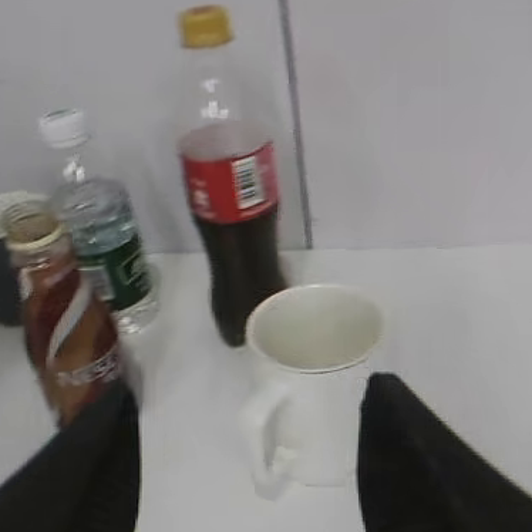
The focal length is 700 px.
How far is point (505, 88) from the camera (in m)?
0.508
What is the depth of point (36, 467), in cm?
8.9
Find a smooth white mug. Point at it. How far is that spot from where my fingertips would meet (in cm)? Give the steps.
Where the fingertips would meet: at (251, 432), depth ≈ 12.1 cm
Smooth white mug: at (312, 383), depth ≈ 36.4 cm
Ahead = object depth - fingertip depth = 36.4 - 12.1 = 24.3 cm
Right of the fingertips ≈ 3.0 cm
Down from the fingertips ≈ 2.6 cm
Total distance = √(ahead² + right² + down²) = √(24.3² + 3.0² + 2.6²) = 24.6 cm
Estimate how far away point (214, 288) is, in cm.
51.3
